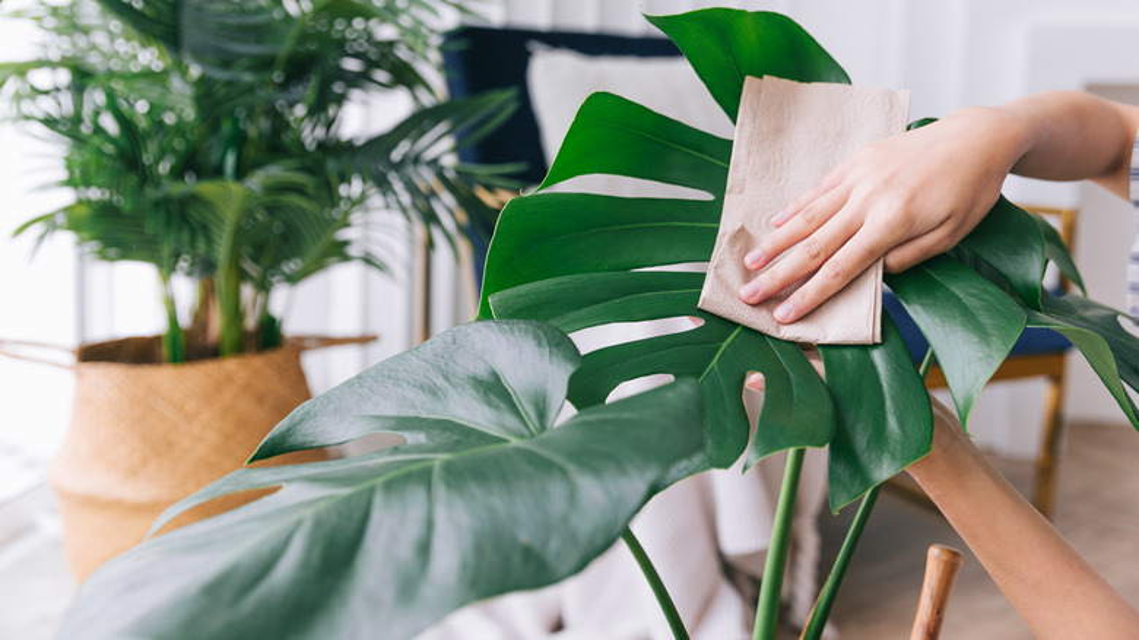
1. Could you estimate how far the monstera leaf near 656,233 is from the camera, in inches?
The monstera leaf near 656,233 has a depth from the camera of 35.4 in.
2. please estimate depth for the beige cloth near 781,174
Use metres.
From where the picture was taken, the beige cloth near 781,174 is about 0.879 m away.
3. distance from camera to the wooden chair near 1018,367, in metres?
The wooden chair near 1018,367 lies at roughly 2.062 m from the camera.
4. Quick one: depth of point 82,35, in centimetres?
Relative to the camera, point 82,35 sits at a depth of 174.2 cm.
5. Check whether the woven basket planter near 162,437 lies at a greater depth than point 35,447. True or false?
False
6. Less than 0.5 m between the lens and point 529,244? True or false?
False
